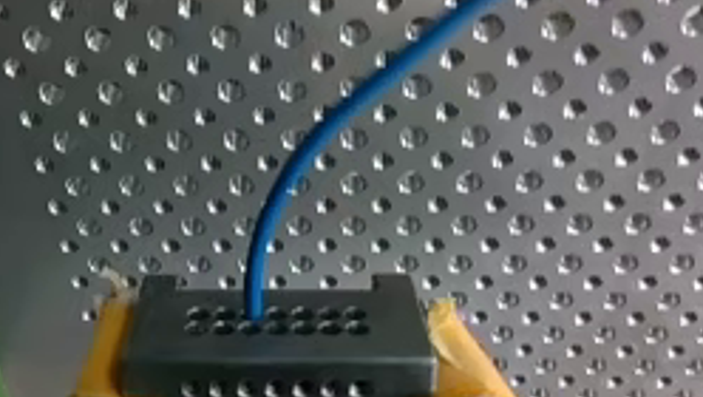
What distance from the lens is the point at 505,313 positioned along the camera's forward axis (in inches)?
13.78

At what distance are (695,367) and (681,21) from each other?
172 millimetres

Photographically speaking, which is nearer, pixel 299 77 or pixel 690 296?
pixel 299 77

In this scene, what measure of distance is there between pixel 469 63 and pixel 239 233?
10.7 centimetres

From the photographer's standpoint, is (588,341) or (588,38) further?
(588,341)

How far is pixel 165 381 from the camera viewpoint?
4.19 inches

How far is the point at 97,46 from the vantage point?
26.8 centimetres

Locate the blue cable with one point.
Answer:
(367, 100)

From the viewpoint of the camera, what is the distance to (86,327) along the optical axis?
0.355m

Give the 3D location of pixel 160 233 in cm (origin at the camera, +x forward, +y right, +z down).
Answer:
(31.9, -7.3, 1.4)

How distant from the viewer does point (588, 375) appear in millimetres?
376

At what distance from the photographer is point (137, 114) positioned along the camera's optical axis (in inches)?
11.27

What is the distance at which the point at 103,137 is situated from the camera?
290 mm

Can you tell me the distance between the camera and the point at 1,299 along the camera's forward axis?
0.343m

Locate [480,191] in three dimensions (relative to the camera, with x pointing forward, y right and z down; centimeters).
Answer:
(30.8, 4.5, -0.2)

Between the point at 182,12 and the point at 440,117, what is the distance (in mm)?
91

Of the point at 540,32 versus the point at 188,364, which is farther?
the point at 540,32

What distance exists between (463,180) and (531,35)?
0.060m
